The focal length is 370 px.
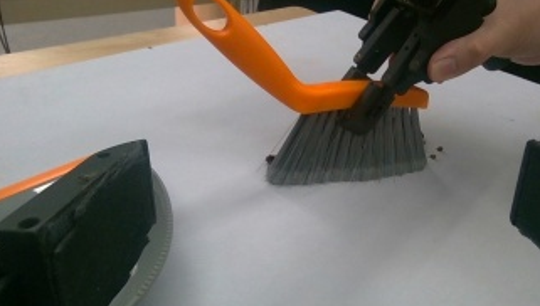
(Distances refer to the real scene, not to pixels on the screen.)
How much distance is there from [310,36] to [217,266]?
1.441ft

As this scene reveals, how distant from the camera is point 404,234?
9.81 inches

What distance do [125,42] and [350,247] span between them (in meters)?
0.41

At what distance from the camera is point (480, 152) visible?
34.4 cm

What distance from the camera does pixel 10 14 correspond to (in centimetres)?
131.3

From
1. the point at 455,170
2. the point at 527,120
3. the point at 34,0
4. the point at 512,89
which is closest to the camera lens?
the point at 455,170

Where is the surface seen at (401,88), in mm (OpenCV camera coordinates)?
(89, -44, 242)

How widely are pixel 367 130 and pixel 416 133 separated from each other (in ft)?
0.22

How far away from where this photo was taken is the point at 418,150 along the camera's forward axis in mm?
307

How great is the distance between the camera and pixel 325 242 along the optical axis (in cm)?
23.8

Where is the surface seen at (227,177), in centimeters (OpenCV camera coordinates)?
(-3.1, 1.8, 28.1)

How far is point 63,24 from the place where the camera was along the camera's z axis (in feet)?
4.68

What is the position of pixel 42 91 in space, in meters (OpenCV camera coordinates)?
(-0.212, -0.058, 0.354)

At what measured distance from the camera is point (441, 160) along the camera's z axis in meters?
0.33

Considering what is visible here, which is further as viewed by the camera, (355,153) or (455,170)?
(455,170)

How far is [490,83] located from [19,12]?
1.51 metres

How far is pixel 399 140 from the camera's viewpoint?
0.977ft

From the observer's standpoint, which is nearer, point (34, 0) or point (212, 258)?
point (212, 258)

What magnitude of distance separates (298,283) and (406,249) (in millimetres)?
80

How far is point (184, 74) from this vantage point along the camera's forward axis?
0.41 metres

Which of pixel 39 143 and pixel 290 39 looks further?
pixel 290 39

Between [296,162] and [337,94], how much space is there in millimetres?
60

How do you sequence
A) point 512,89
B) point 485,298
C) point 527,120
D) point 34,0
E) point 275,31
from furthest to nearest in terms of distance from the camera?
point 34,0 > point 275,31 > point 512,89 > point 527,120 > point 485,298
